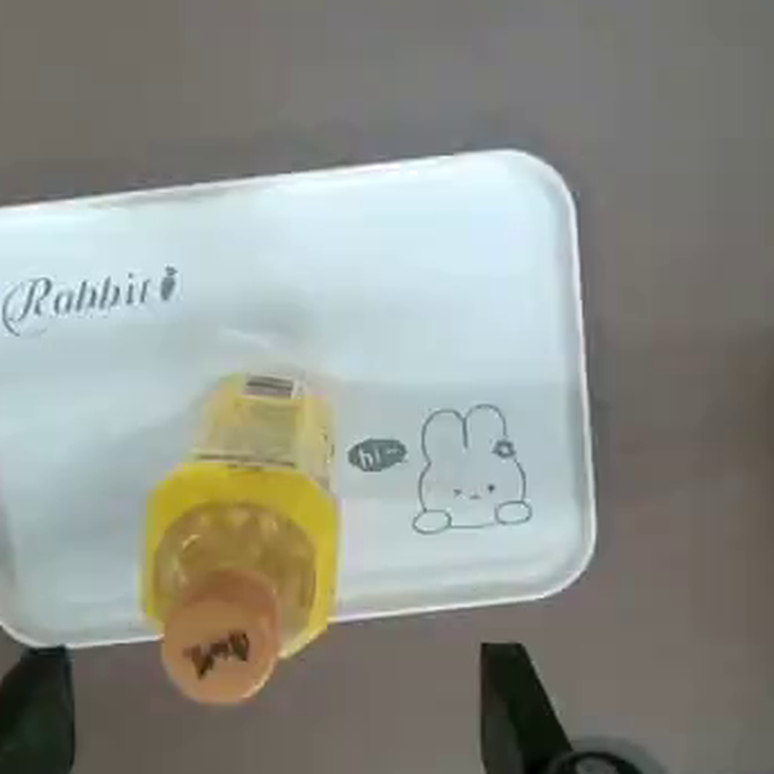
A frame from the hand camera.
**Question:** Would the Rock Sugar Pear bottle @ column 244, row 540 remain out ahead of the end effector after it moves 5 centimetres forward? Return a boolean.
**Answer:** true

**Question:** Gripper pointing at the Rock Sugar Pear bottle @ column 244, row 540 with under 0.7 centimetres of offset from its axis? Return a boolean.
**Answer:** false

